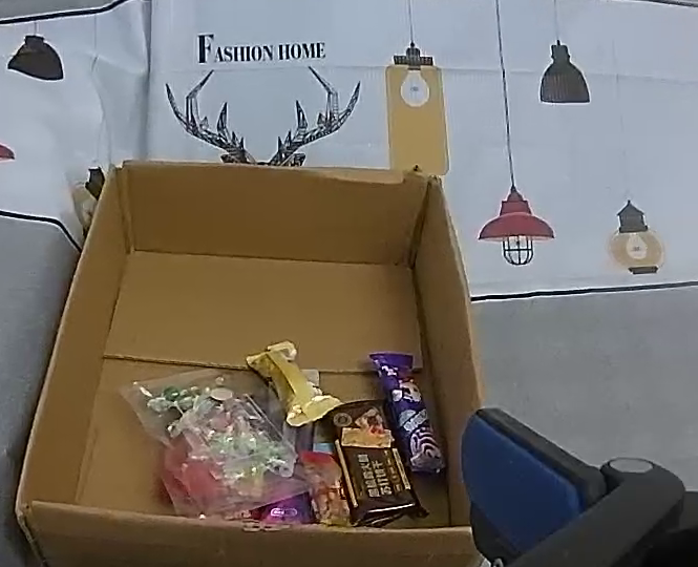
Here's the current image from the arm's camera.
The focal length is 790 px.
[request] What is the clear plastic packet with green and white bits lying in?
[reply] It is lying in the cardboard box.
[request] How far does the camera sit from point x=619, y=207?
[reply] 80 centimeters
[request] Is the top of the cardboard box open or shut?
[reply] The top of the box is open.
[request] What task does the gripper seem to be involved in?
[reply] It seems to be picking up or packing wrapped snacks.
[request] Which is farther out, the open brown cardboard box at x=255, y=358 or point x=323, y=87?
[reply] point x=323, y=87
